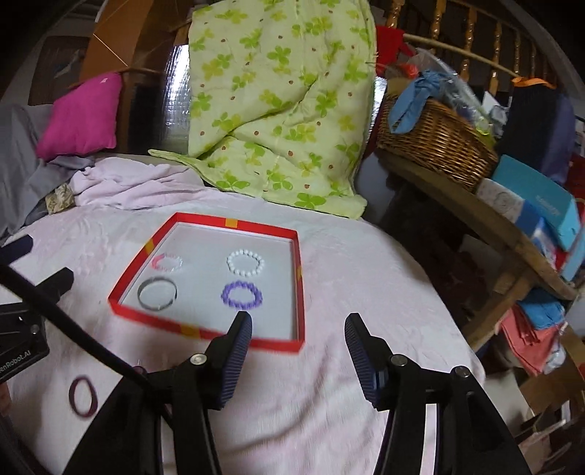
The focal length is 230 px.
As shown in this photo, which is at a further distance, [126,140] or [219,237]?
[126,140]

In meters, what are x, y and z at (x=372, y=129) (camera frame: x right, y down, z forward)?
(0.327, -0.552, 0.811)

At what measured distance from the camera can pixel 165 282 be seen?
29.7cm

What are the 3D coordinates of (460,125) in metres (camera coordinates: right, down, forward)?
(0.471, -0.382, 0.431)

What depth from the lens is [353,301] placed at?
0.383m

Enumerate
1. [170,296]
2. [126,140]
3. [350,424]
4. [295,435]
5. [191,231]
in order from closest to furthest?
[295,435] → [350,424] → [170,296] → [191,231] → [126,140]

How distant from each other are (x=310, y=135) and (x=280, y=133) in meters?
0.117

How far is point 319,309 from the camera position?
348 millimetres

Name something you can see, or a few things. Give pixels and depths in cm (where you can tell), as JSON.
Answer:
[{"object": "purple bead bracelet", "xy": [242, 294]}, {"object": "red-rimmed tray", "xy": [300, 292], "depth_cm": 33.2}, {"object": "green clover quilt", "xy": [278, 102], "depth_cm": 72.7}, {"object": "dark maroon ring", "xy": [83, 396]}, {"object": "silver bangle", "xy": [157, 292]}, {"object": "magenta pillow", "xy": [80, 117]}]

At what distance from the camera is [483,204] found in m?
0.336

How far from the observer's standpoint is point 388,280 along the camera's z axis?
1.540 ft

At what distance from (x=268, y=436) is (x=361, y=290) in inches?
12.12

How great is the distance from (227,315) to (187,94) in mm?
1020

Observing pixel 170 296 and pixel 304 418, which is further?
pixel 170 296

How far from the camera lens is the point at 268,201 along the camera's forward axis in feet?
2.171

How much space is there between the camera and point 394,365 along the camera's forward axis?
72 millimetres

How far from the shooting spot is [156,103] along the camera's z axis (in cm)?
72.2

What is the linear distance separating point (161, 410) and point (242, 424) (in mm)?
164
